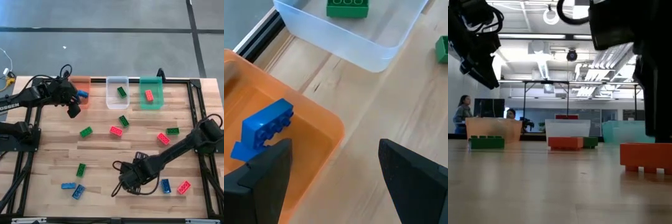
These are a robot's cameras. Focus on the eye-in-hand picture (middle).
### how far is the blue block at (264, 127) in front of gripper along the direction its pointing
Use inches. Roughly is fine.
Close to 4 in.

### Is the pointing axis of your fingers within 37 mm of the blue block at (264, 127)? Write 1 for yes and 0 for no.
0

